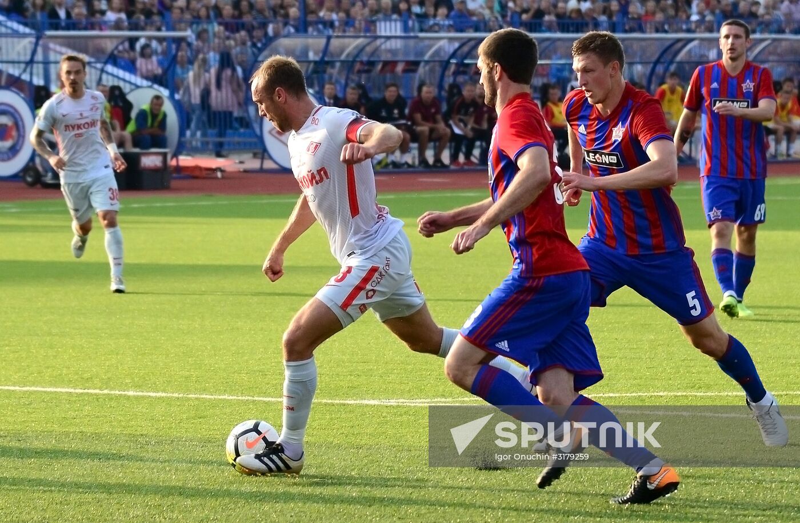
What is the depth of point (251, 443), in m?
10.539
